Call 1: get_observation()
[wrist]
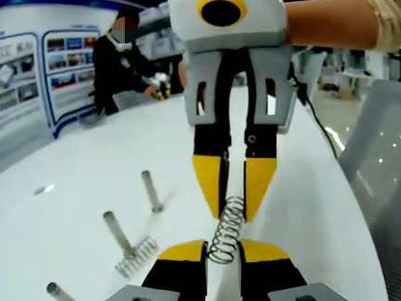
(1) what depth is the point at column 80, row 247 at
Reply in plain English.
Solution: The point at column 80, row 247 sits about 19.3 centimetres away.
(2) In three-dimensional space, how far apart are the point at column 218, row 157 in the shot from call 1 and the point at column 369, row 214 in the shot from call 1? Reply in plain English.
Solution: Roughly 23.1 centimetres in a straight line.
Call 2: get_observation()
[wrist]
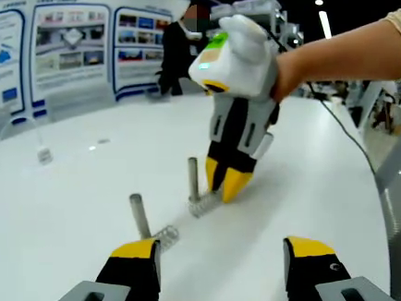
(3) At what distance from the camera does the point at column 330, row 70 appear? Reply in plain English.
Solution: 19.2 centimetres from the camera.
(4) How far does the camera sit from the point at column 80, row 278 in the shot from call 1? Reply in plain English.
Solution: About 15.0 centimetres from the camera.
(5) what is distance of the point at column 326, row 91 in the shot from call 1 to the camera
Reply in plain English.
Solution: Depth: 370.9 centimetres.
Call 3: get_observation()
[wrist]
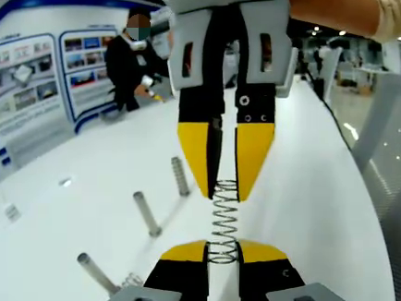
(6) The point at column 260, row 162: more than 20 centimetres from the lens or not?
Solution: no
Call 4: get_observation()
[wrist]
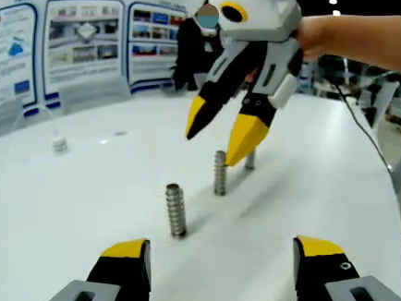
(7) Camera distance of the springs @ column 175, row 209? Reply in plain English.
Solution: Estimated at 16.6 centimetres.
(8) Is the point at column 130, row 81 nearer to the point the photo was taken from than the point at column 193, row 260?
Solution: no
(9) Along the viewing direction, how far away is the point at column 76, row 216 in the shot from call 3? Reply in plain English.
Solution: Somewhere near 26.7 centimetres.
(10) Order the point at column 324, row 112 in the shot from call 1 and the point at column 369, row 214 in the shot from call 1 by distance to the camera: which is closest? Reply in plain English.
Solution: The point at column 369, row 214 in the shot from call 1 sits closer.
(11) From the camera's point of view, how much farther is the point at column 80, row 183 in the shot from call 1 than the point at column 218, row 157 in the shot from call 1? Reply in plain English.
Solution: It's 22.9 centimetres farther away.
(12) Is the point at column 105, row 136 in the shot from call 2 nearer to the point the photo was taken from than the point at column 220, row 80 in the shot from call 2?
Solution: no
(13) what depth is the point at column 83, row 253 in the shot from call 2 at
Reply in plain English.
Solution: Somewhere near 15.8 centimetres.
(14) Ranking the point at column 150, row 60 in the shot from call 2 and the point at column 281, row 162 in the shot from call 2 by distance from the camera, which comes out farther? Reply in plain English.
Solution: The point at column 150, row 60 in the shot from call 2 is the farther one.
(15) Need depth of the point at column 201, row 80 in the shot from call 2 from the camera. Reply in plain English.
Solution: That's 18.2 centimetres.
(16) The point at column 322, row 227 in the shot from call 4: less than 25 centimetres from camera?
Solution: yes
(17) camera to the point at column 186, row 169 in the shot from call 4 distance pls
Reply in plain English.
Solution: The depth is 31.3 centimetres.
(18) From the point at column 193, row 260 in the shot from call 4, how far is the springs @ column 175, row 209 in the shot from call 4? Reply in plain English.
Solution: Roughly 4.9 centimetres.
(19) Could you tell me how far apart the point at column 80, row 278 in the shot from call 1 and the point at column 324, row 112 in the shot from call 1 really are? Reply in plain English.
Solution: It's about 350.8 centimetres.
